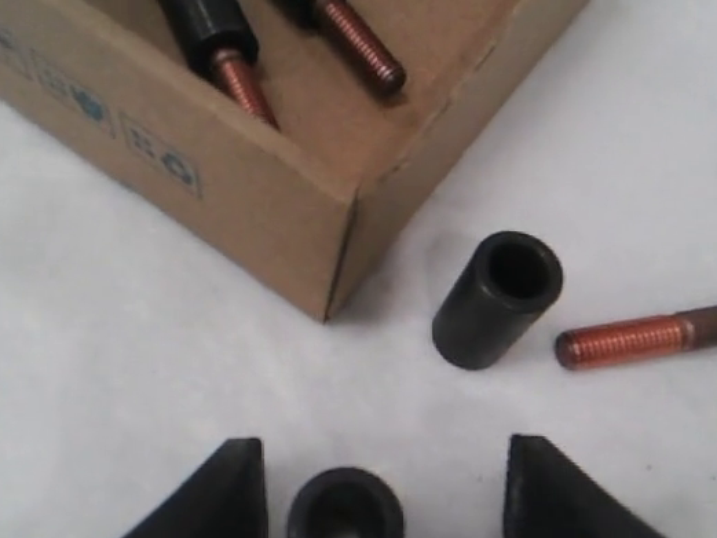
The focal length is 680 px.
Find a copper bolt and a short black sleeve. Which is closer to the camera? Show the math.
Copper bolt: at (688, 328), depth: about 16.0 cm
Short black sleeve: at (344, 530), depth: about 13.6 cm
Depths: 13.6 < 16.0
Closer: short black sleeve
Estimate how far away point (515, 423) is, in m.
0.15
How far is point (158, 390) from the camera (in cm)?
14.2
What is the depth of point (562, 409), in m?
0.15
